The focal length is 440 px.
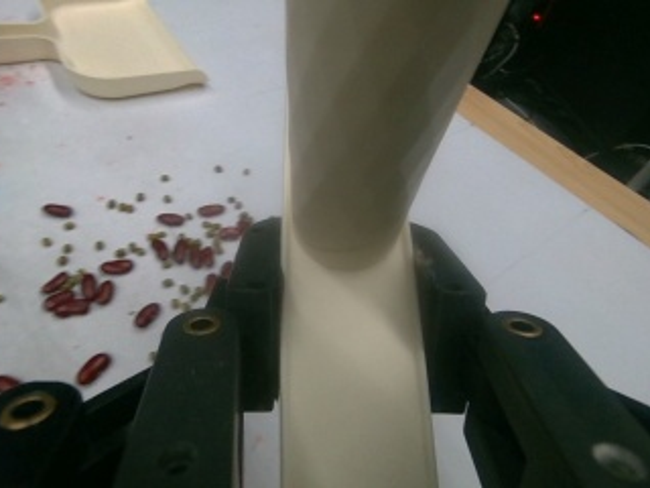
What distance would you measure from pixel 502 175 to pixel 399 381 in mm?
322

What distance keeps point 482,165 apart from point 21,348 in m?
0.338

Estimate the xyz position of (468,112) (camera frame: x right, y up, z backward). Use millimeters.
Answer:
(143, 131, -449)

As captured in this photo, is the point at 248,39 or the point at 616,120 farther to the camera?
the point at 616,120

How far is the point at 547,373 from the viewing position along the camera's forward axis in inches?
2.46

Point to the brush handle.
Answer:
(360,184)

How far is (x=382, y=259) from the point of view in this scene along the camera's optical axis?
0.310 feet

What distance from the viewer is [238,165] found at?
31.0 centimetres

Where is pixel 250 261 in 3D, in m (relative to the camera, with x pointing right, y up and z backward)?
(-0.015, -0.003, -0.088)

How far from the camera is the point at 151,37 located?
15.71 inches

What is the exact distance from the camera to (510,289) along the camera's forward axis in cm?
28.4

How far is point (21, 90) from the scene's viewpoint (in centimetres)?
31.7

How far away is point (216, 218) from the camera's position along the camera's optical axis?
0.895 ft

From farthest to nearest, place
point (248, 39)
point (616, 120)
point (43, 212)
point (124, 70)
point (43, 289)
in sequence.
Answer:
point (616, 120) → point (248, 39) → point (124, 70) → point (43, 212) → point (43, 289)

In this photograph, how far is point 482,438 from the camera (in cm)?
7.3

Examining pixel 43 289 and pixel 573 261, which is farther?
pixel 573 261

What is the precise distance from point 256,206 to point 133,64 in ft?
0.626

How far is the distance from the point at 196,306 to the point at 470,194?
0.221 m
